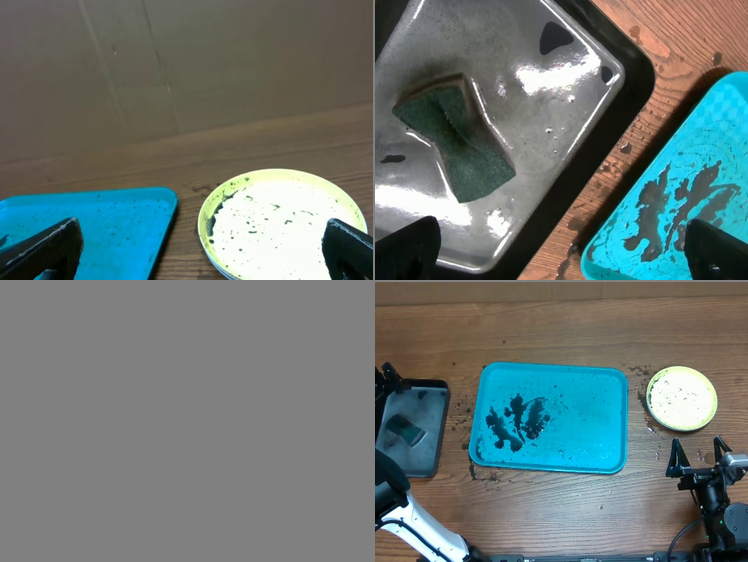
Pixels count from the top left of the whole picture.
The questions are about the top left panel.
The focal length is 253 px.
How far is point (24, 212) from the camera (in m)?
0.48
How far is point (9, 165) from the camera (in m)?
0.74
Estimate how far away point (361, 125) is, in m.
0.48
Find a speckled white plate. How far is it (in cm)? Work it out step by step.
Pixel: (281, 225)
Opposite edges: (197, 224), (366, 224)
Apparent size = 366 - 197 = 169 px
Real size ≈ 18.7 cm
Depth = focal length × real size / apparent size = 253 × 18.7 / 169 = 28.0 cm
